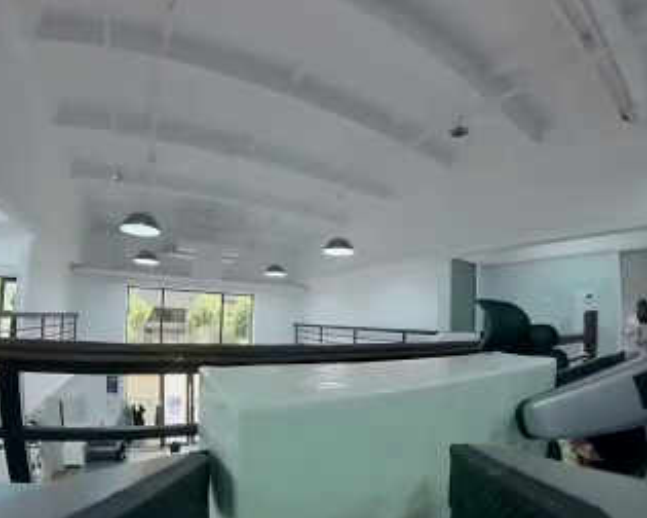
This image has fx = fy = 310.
which is nearer, the surface at (x=272, y=186) or the surface at (x=274, y=95) The surface at (x=274, y=95).
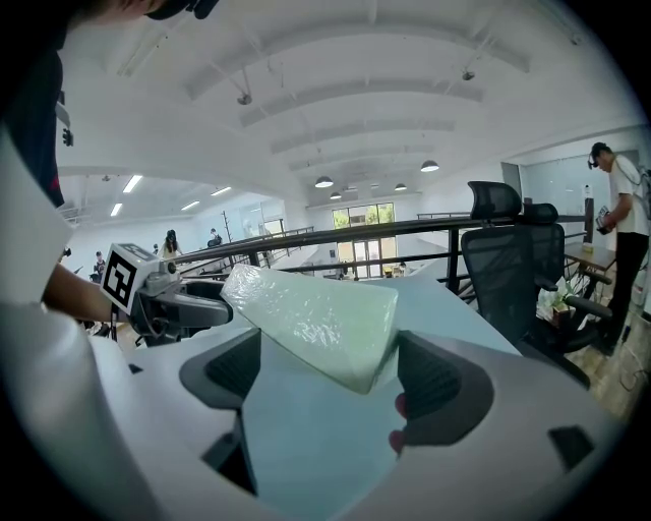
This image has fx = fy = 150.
which is nearer, the surface at (x=199, y=149) or the surface at (x=211, y=296) The surface at (x=211, y=296).
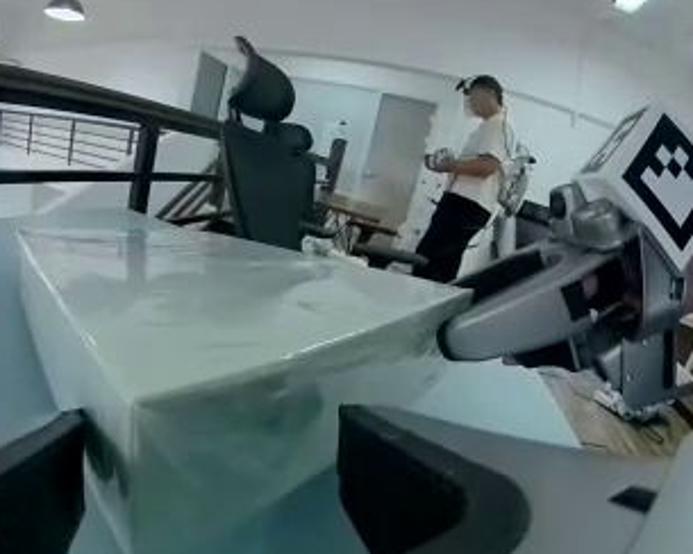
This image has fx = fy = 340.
which is nearer, the surface at (x=55, y=141) or the surface at (x=191, y=48) The surface at (x=191, y=48).
